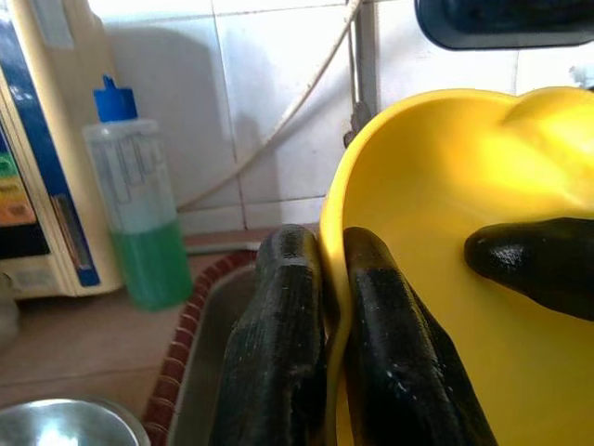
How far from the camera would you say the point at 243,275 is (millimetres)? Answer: 437
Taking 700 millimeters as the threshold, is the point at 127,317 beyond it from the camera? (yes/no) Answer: No.
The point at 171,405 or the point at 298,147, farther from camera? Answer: point at 298,147
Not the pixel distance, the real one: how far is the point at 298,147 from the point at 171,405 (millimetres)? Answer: 343
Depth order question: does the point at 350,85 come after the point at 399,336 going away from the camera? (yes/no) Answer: Yes.
